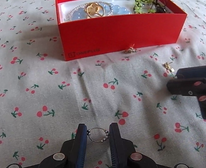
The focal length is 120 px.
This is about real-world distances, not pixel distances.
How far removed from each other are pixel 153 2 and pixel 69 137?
239 millimetres

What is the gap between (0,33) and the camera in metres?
0.223

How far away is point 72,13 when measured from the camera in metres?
0.186

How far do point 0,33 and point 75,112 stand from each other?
226mm

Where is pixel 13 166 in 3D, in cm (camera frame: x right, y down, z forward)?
(-4.7, 4.3, 5.9)

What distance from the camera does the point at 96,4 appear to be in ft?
0.584

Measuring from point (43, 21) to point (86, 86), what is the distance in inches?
6.28

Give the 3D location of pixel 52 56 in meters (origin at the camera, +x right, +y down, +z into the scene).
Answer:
(-0.067, -0.037, 0.188)

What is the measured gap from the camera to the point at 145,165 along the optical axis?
6.9 cm

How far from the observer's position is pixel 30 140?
125mm

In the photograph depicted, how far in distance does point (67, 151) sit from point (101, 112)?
0.070 m

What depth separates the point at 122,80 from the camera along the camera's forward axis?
0.565ft

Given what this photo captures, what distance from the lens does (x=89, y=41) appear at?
176 mm

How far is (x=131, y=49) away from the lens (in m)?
0.199

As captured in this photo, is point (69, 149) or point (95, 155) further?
point (95, 155)

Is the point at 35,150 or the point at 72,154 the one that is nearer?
the point at 72,154

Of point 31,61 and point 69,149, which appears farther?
point 31,61
